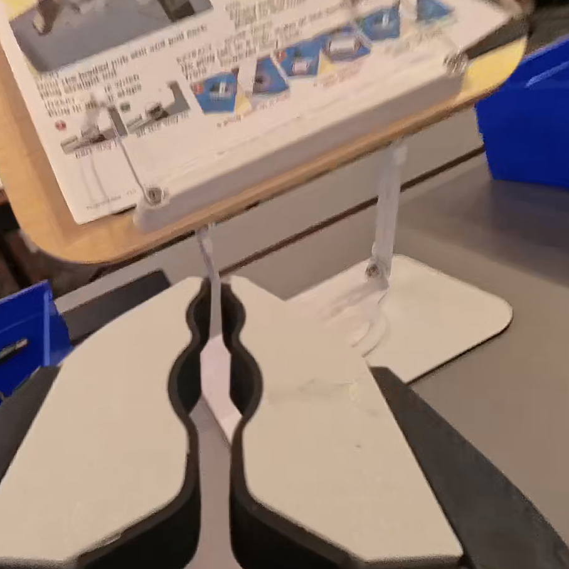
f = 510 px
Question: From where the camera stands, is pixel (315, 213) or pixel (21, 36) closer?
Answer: Pixel (21, 36).

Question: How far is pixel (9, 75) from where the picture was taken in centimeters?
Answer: Approximately 31.4 cm.

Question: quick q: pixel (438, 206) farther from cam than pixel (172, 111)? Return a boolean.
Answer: True

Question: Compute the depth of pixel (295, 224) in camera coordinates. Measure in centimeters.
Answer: Approximately 65.5 cm.

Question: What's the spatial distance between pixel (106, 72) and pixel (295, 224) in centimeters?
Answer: Approximately 36.3 cm.

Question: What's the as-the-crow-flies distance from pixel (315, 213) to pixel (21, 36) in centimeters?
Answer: Approximately 41.3 cm.

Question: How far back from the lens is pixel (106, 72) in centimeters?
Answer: Approximately 31.9 cm.

